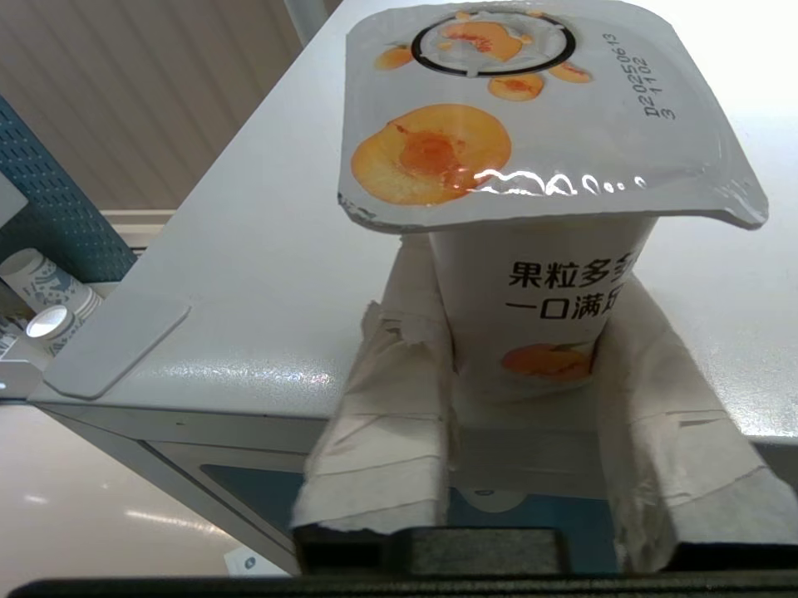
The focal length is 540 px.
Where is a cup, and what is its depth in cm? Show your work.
Position in the image: (41, 283)
Opposite edges: (6, 259), (76, 309)
Apparent size = sqrt((76 - 6)**2 + (309 - 259)**2) = 86 px
Real size ~ 11.5 cm
Distance = focal length * real size / apparent size = 540 * 11.5 / 86 = 72.2 cm
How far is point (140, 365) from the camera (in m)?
0.157
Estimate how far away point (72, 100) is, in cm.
88.2
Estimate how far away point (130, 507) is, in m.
0.675
